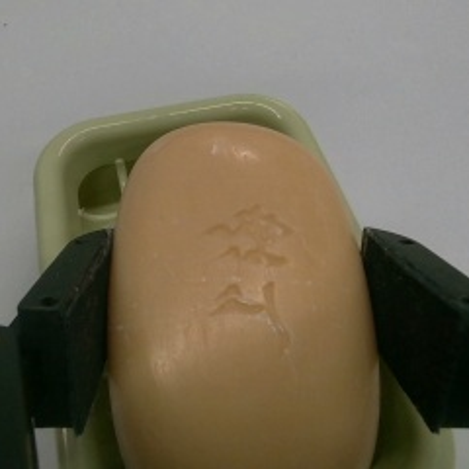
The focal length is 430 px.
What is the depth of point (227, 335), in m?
0.074
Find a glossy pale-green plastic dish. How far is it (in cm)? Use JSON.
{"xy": [90, 153], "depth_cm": 13.2}
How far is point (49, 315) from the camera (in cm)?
6.7
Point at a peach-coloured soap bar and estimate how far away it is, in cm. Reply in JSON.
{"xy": [243, 354], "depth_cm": 7.2}
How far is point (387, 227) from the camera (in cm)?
15.1
